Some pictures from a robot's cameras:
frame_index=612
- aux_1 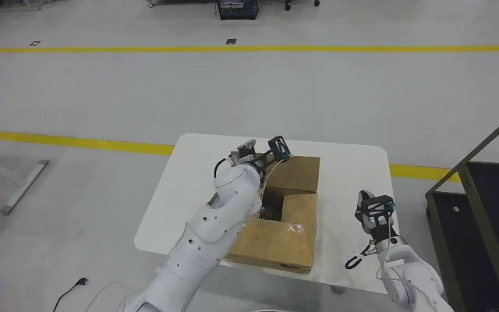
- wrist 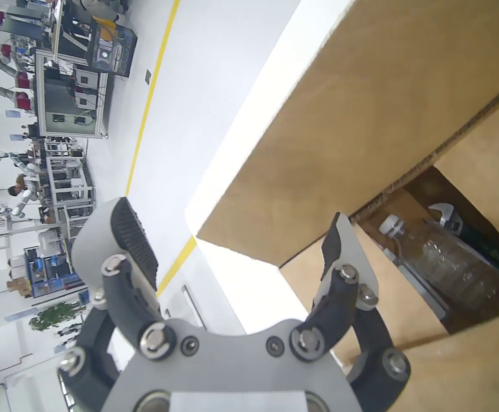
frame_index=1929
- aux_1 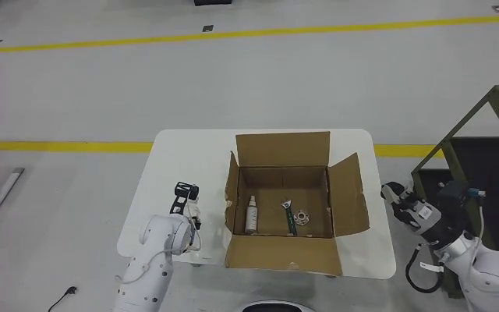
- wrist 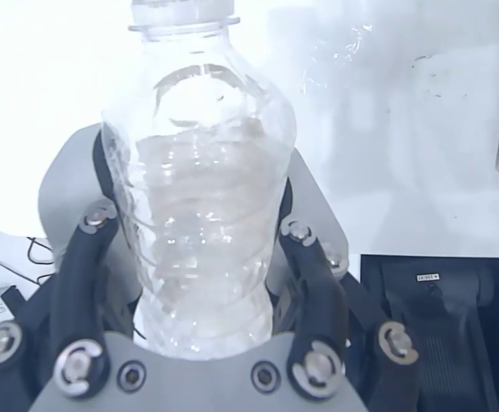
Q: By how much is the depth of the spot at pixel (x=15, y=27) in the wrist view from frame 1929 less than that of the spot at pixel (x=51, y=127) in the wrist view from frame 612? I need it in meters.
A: 2.29 m
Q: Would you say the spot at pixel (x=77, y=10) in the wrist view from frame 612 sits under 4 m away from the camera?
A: Yes
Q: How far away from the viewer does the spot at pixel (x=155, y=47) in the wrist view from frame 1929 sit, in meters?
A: Roughly 0.08 m
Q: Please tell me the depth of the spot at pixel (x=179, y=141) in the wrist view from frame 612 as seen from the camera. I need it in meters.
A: Roughly 1.71 m
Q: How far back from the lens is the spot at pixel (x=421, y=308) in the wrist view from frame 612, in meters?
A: Roughly 0.18 m
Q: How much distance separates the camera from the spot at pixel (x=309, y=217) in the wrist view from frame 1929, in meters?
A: Roughly 0.11 m
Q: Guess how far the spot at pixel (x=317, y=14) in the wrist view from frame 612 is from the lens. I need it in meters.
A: Roughly 0.33 m
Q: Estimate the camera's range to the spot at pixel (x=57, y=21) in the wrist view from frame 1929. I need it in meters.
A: Roughly 0.21 m
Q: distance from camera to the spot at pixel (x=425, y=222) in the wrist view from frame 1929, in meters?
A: Roughly 0.26 m
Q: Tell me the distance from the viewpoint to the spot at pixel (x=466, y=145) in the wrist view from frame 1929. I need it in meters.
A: Roughly 0.23 m
